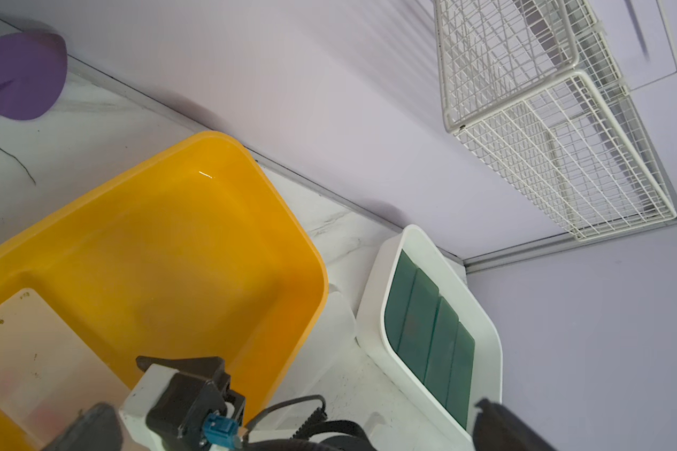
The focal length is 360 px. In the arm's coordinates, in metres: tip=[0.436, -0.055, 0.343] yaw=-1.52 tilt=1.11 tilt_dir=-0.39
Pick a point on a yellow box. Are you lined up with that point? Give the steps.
Yellow box: at (178, 266)
Where the gripper would land if lowered vertically: (64, 421)
Error right in the picture ≈ 0.076 m
Error up in the picture ≈ 0.149 m
Picture right, in the arm's axes = (cos(yaw), sin(yaw)) = (cos(-1.52), sin(-1.52)) = (0.051, -0.999)
Picture up, in the arm's axes = (-sin(yaw), cos(yaw)) = (0.999, 0.051)
Move = error right * picture right + error up * picture up = 0.076 * (0.051, -0.999) + 0.149 * (0.999, 0.051) = (0.153, -0.068) m
Target = tip + move = (0.436, -0.055) + (0.153, -0.068) = (0.589, -0.123) m
Distance to move = sqrt(0.153^2 + (-0.068)^2) = 0.167 m
Lined up (within 0.02 m)? 0.167 >= 0.02, so no
